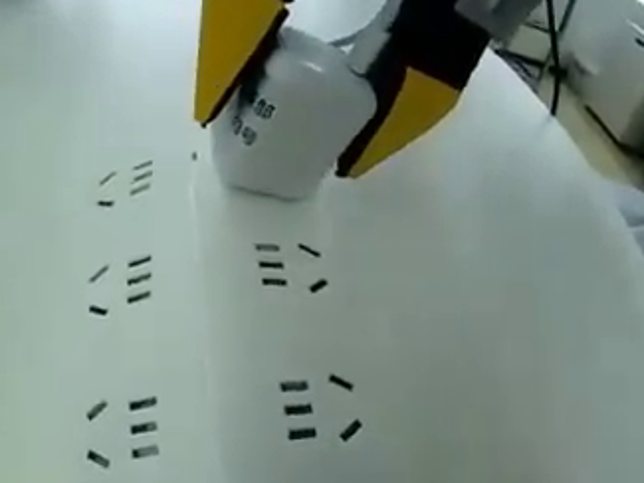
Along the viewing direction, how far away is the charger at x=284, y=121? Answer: 11.8 centimetres
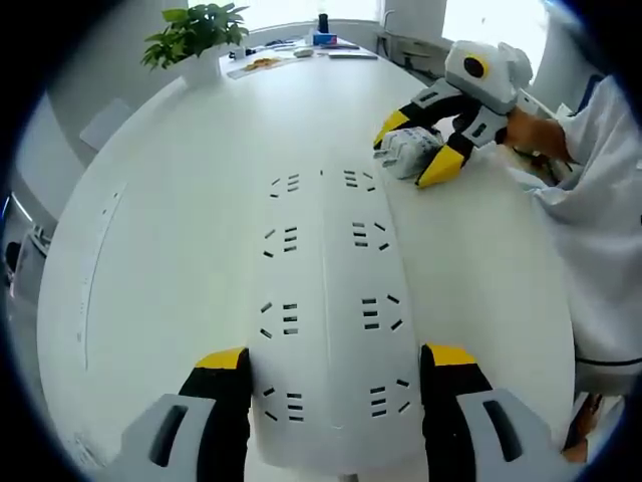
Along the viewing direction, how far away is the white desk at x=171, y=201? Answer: 18.4 centimetres
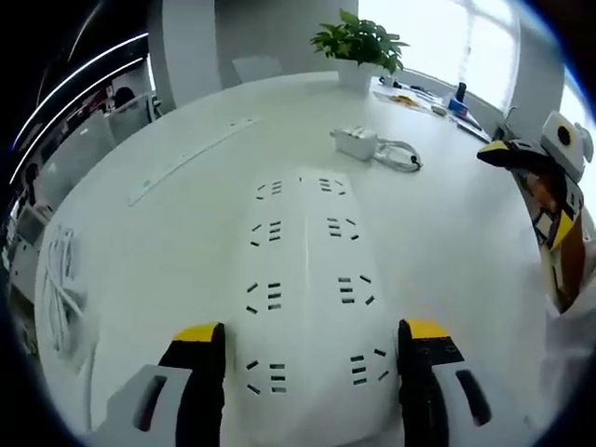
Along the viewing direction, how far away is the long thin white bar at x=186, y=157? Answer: 26.7 centimetres
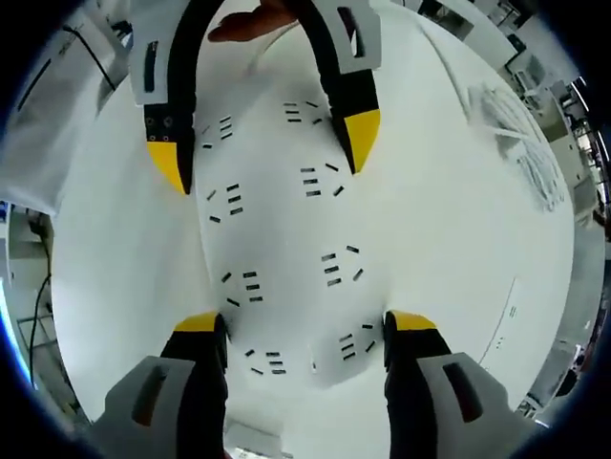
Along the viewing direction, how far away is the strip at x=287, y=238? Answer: 10.0 centimetres
